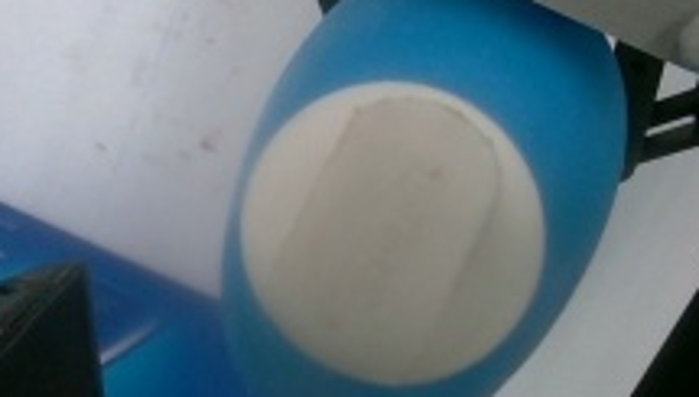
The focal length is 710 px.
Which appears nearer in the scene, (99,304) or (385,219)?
(385,219)

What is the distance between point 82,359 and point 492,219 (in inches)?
2.32

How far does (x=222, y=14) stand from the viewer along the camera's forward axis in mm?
358

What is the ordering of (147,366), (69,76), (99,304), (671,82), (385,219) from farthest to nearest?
(69,76) → (671,82) → (99,304) → (147,366) → (385,219)

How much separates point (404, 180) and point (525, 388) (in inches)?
13.14

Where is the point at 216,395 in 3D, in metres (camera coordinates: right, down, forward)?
(-0.056, 0.082, 0.288)

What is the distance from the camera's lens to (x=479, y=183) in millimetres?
73

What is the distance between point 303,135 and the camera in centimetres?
7.6

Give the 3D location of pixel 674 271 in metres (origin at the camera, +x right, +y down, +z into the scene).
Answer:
(0.166, 0.038, 0.360)

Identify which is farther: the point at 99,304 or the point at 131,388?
the point at 99,304

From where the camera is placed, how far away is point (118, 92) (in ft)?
1.21

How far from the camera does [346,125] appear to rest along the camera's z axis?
75 millimetres

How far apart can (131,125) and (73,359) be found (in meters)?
0.30

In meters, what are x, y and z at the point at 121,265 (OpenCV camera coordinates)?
(-0.121, 0.036, 0.372)

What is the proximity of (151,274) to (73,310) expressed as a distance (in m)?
0.29

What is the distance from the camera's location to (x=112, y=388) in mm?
260

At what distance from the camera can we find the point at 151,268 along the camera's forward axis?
0.38m

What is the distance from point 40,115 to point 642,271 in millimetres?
325

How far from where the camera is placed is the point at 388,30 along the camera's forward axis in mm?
91

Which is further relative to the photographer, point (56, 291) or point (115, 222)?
point (115, 222)

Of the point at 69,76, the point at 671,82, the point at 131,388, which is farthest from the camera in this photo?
the point at 69,76

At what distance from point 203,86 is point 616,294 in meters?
0.24

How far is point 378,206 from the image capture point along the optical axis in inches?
2.91
